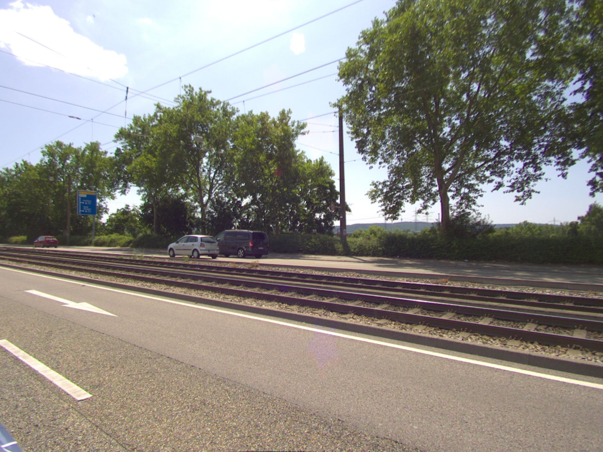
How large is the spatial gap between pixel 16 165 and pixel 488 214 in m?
64.2

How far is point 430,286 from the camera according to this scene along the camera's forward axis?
11.0 m

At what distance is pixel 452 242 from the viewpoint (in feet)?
80.0

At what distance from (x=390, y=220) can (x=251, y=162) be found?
12.7m

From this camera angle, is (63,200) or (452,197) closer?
(452,197)

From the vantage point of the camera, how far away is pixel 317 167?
3382 centimetres

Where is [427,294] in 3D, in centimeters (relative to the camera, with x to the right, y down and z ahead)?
(309, 164, 952)

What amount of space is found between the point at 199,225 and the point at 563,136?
30395mm

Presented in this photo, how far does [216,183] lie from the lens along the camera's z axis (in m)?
39.7

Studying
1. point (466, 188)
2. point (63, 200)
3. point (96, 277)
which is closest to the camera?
point (96, 277)

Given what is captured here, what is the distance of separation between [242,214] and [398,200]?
19078 millimetres

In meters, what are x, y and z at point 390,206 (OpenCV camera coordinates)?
(6.44, -1.37, 27.86)

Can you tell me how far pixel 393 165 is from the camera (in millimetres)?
28791

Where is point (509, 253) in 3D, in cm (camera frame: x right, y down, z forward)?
(1182, 151, 2231)

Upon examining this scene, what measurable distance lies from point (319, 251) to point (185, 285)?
19617 millimetres

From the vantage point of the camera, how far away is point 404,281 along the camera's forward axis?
40.6 ft

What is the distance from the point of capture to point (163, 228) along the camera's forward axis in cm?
5069

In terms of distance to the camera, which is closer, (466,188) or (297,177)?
(466,188)

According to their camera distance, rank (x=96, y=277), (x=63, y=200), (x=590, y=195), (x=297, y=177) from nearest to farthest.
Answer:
(x=96, y=277) < (x=590, y=195) < (x=297, y=177) < (x=63, y=200)

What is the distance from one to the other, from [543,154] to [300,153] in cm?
2012

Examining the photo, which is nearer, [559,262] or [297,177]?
[559,262]

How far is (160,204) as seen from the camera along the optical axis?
48395mm

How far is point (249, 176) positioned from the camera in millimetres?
33939
